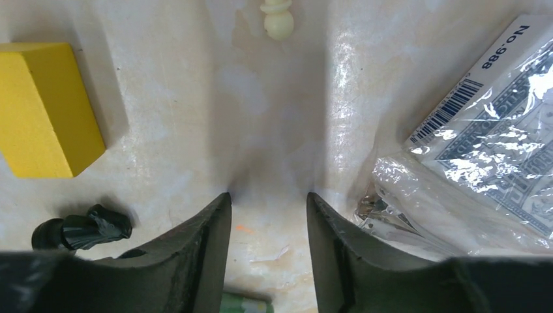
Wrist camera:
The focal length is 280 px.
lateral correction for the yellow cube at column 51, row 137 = Left
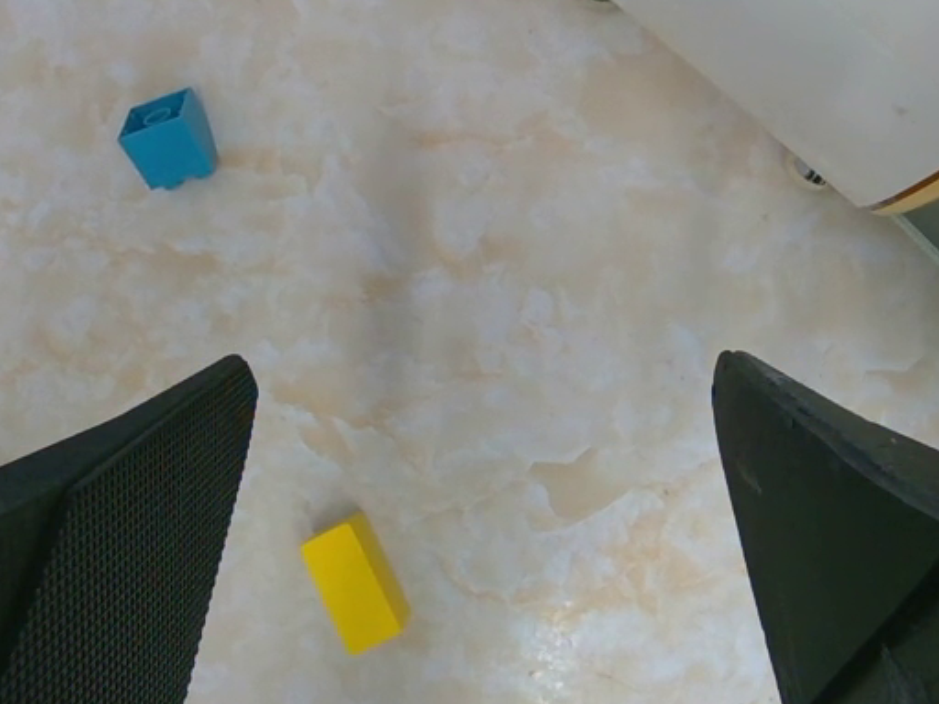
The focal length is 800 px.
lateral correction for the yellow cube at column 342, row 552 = Left
